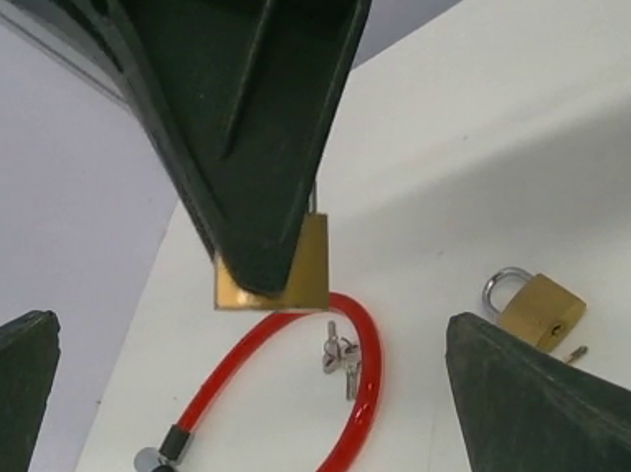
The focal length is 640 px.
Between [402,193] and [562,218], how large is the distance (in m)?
0.141

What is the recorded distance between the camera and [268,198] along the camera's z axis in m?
0.156

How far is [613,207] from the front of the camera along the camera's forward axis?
0.342m

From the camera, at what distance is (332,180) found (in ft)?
1.860

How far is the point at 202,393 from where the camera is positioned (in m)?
0.519

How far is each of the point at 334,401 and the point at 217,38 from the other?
305 mm

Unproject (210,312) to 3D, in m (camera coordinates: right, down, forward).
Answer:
(-0.101, 0.073, 0.608)

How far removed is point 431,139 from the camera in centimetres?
49.0

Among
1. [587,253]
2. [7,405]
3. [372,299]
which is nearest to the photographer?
[7,405]

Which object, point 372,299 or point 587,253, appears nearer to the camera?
point 587,253

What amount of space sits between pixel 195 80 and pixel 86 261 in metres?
0.621

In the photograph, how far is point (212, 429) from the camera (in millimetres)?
502

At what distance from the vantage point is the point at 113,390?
68.1 cm

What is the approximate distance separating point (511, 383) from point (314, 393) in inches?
13.16

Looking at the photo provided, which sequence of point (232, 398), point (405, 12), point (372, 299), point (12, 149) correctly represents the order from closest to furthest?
point (372, 299)
point (232, 398)
point (405, 12)
point (12, 149)

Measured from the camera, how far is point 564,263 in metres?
0.346

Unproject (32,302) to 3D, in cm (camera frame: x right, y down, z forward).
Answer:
(-30.4, 7.2, 66.8)

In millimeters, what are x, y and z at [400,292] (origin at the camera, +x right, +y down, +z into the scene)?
(55, 37, 426)

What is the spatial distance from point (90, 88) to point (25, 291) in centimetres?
27.7

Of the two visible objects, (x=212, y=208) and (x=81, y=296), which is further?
(x=81, y=296)

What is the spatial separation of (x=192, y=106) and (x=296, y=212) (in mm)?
36

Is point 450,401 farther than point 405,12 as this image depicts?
No

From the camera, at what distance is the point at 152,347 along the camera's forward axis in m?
0.663
